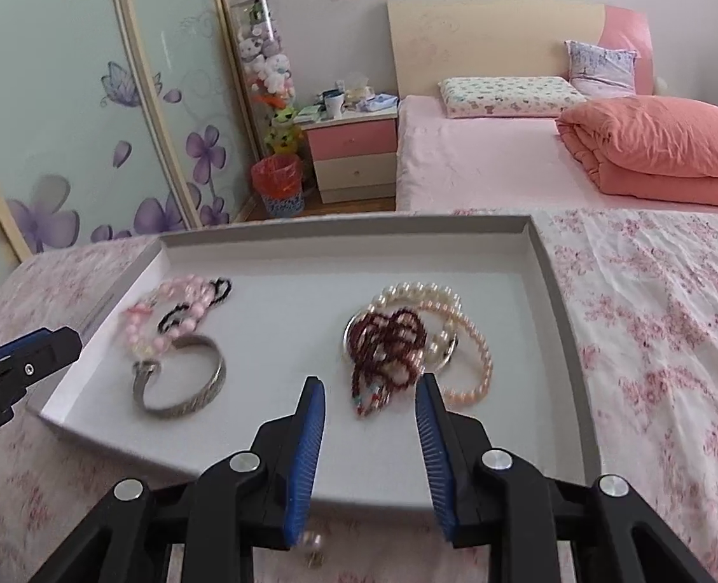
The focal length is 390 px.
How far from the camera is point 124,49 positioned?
1.08m

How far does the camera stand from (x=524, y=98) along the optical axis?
4.698ft

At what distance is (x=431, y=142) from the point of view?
53.34 inches

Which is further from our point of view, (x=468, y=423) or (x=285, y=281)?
(x=285, y=281)

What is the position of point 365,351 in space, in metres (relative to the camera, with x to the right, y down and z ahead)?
(0.004, 0.034, 0.219)

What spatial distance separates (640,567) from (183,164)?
1.78 metres

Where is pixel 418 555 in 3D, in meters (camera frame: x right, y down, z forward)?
(0.024, 0.112, 0.138)

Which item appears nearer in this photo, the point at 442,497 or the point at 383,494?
the point at 442,497

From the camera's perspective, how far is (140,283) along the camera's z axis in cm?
31.3

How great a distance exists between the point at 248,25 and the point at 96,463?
6.920 feet

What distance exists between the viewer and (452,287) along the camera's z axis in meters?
0.27

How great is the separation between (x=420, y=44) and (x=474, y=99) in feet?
1.73

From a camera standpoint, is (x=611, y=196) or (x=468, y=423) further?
(x=611, y=196)

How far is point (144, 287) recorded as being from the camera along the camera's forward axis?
1.040 ft

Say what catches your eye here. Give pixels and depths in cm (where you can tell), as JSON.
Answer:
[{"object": "dark red beads", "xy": [390, 346], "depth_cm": 21.9}, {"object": "silver bangle", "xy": [180, 377]}, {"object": "pearls", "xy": [435, 298], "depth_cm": 25.1}]

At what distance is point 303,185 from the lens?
2.11 m

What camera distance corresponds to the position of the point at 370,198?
199.8 centimetres

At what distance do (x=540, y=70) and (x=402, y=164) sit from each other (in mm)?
1170
